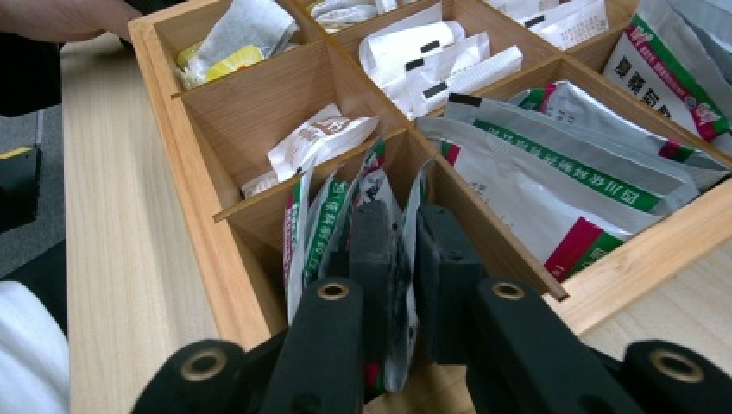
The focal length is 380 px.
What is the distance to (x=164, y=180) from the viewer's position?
230mm

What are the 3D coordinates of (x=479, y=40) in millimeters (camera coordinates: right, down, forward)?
(52, -77, 172)

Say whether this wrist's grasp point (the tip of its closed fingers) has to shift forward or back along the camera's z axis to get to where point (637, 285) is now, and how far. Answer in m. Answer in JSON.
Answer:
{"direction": "back", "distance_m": 0.020}

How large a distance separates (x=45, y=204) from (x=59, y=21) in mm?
1087

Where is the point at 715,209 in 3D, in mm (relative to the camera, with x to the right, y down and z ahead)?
(95, 1, 101)

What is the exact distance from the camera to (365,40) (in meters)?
0.175

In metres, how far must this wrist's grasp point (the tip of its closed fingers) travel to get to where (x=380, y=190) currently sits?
0.025

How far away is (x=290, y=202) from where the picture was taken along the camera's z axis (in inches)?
4.60

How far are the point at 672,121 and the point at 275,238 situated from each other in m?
0.137

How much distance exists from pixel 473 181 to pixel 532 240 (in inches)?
1.11

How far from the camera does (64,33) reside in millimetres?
263

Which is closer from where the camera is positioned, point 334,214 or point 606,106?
point 334,214

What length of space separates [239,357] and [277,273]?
3.51 inches

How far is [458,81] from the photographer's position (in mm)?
140

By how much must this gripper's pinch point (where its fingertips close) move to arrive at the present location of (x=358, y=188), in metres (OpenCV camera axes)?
(-0.011, -0.012, 0.003)

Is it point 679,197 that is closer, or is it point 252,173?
point 679,197

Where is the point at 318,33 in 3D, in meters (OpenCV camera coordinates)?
(-0.021, -0.079, 0.170)

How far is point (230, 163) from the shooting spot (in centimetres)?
18.9

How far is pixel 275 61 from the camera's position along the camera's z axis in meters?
0.163

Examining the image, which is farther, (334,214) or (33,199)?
(33,199)

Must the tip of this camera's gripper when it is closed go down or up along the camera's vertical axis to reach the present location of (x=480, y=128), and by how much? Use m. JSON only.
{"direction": "up", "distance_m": 0.033}

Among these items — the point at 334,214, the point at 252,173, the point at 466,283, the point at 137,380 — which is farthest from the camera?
the point at 252,173

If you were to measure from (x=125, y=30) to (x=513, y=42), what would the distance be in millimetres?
253

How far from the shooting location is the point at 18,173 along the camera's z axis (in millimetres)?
1091

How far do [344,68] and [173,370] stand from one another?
136mm

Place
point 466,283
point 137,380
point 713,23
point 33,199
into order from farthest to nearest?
point 33,199, point 137,380, point 713,23, point 466,283

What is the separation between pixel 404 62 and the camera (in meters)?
0.174
